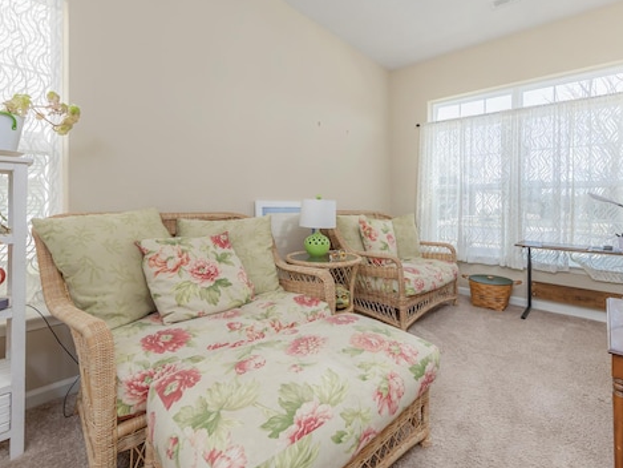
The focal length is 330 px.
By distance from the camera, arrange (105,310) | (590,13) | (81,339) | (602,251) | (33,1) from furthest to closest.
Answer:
(590,13)
(602,251)
(33,1)
(105,310)
(81,339)

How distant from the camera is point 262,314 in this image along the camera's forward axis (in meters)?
1.60

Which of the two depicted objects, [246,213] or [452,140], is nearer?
[246,213]

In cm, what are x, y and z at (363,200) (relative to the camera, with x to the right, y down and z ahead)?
(61, -37, 364)

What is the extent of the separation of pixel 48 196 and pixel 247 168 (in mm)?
1168

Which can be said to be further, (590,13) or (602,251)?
(590,13)

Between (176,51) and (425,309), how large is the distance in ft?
8.37

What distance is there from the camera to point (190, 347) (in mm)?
1270

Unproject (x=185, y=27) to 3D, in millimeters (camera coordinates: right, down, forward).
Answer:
(-779, -1310, 2240)

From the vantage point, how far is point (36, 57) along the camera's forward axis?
181 cm

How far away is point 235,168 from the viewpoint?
8.22ft

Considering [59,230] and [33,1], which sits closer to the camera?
[59,230]

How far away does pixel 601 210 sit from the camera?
8.11 ft

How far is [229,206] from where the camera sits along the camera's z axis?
97.3 inches

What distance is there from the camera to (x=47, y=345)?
1.76 metres

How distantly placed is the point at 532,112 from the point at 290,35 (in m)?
2.27

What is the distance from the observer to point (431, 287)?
2.54 meters

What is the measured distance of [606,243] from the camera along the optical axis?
2424mm

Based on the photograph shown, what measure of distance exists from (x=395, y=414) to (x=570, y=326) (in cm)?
234

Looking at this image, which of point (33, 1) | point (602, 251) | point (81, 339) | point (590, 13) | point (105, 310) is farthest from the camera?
point (590, 13)

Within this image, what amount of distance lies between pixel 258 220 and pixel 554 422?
1.89 m

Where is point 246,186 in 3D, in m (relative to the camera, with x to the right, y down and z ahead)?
(-0.47, -0.35, 2.57)

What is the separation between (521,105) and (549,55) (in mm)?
454
